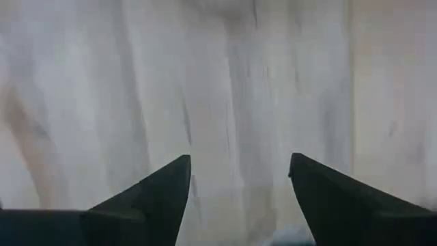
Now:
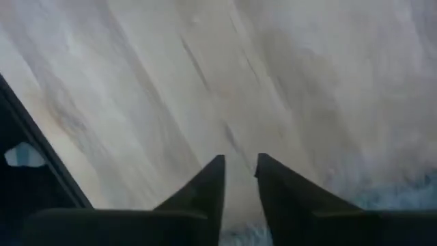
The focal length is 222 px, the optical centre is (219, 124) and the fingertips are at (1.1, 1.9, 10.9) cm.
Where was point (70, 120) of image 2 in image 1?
[29, 124]
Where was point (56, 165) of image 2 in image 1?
out of view
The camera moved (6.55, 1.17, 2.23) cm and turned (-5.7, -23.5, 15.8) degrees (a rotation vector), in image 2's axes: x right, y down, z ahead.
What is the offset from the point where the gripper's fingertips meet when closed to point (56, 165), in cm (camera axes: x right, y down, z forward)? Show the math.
Same point in image 1: out of view, so can't triangulate
Depth by eye ~ 22.8 cm
Right of the camera ~ -17.0 cm
Down from the camera ~ 4.3 cm
Offset = (right, down, depth) - fingertips = (-17.0, 4.3, 22.8) - (1.1, 1.9, 10.9) = (-18.1, 2.4, 11.9) cm
Is that point where the fingertips would close? no
